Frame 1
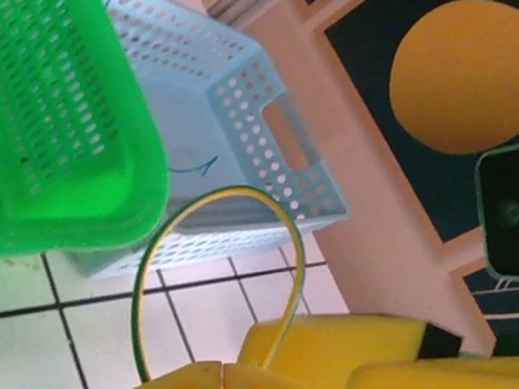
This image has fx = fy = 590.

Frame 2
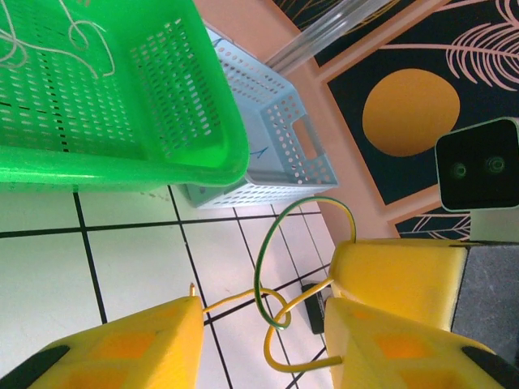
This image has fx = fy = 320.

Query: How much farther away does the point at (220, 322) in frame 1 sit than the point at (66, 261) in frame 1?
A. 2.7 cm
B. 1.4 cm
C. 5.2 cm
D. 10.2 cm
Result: D. 10.2 cm
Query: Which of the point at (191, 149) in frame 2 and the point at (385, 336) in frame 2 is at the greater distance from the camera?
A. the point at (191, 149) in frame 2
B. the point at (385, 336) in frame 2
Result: A. the point at (191, 149) in frame 2
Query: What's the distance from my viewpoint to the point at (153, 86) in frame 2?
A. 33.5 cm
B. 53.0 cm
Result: A. 33.5 cm
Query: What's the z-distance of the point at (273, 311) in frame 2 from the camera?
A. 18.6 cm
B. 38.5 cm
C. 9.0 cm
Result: B. 38.5 cm
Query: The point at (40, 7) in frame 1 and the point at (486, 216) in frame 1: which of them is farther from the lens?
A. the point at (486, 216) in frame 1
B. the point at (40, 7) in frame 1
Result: B. the point at (40, 7) in frame 1
